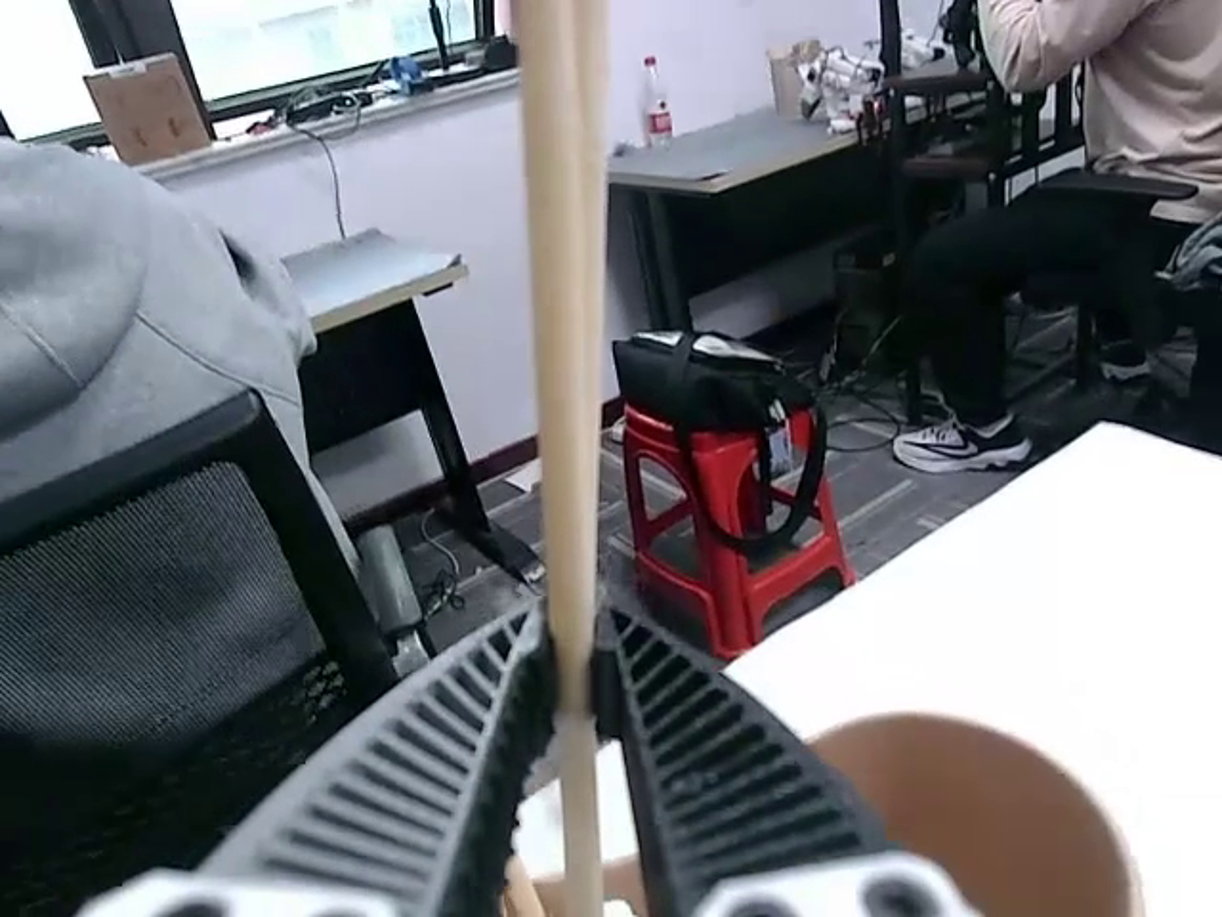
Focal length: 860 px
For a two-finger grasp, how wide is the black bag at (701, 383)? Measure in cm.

Probably around 25.0 cm.

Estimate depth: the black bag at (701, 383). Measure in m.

It's roughly 1.384 m from the lens.

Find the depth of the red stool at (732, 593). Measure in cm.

Roughly 146.6 cm.

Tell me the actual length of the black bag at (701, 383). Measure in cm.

It comes to about 40.1 cm.

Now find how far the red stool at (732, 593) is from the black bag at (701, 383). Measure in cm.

Somewhere around 36.5 cm.

